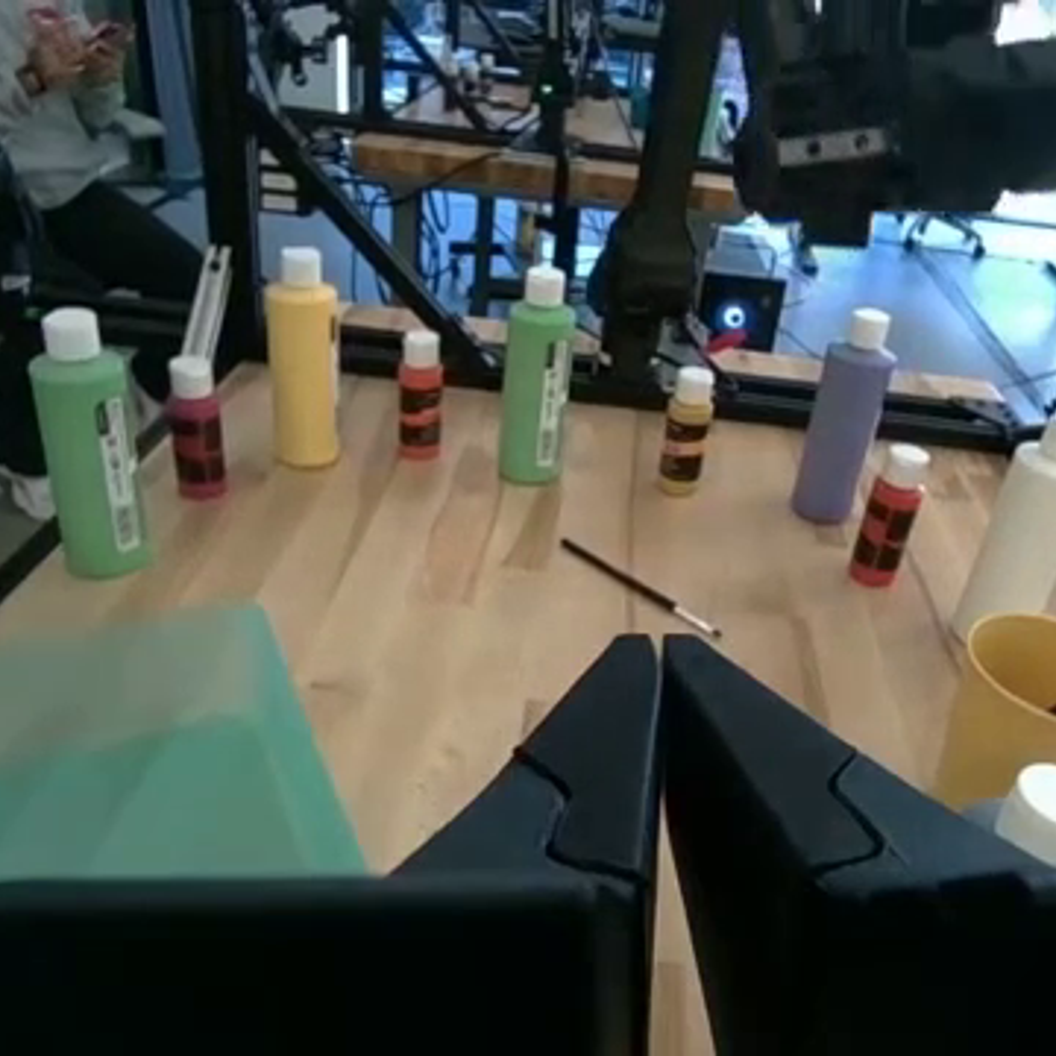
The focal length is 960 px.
<question>From the camera's view, which of right or left makes the statement 'the white bottle at (x=1045, y=494) lies to the ___ of the lavender bottle at (x=849, y=397)' untrue?
1: left 2: right</question>
<answer>1</answer>
<question>If a photographer sorted just the yellow cup and the lavender bottle at (x=849, y=397) into near and far layers, would the yellow cup go in the foreground or the background?
1: the background 2: the foreground</question>
<answer>2</answer>
<question>If a bug swapped left and right in a detector, which object would it wrongly call the left one, the yellow cup or the green bottle at (x=80, y=379)?
1: the yellow cup 2: the green bottle</question>
<answer>1</answer>
<question>Suppose the yellow cup is to be moved into the lavender bottle at (x=849, y=397)'s column of the photo. Is the needed shift toward the left?
1: yes 2: no</question>
<answer>1</answer>
<question>With only leftward moves allowed in the camera's view, which of the green bottle at (x=80, y=379) or the yellow bottle at (x=303, y=303) should be moved to close the gap between them?
1: the yellow bottle 2: the green bottle</question>
<answer>1</answer>
<question>If you spun the picture half a turn, which of the lavender bottle at (x=849, y=397) or the yellow cup would sit lower in the frame?
1: the yellow cup 2: the lavender bottle</question>
<answer>2</answer>
